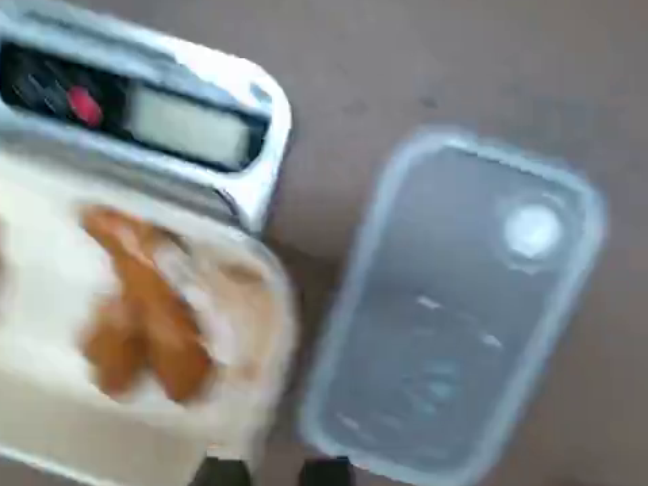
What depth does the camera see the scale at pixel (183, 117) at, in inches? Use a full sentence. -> Looking through the camera, the scale at pixel (183, 117) is about 9.7 inches away.
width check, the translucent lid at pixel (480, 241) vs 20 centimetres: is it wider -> No
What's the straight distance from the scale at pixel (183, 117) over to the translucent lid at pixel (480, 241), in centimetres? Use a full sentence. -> Between the scale at pixel (183, 117) and the translucent lid at pixel (480, 241), the distance is 15.9 centimetres.
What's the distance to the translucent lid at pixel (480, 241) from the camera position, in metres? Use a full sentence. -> The distance from the camera to the translucent lid at pixel (480, 241) is 0.269 metres.
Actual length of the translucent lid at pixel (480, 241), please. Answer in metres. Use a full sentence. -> The estimate for the length of the translucent lid at pixel (480, 241) is 0.193 metres.
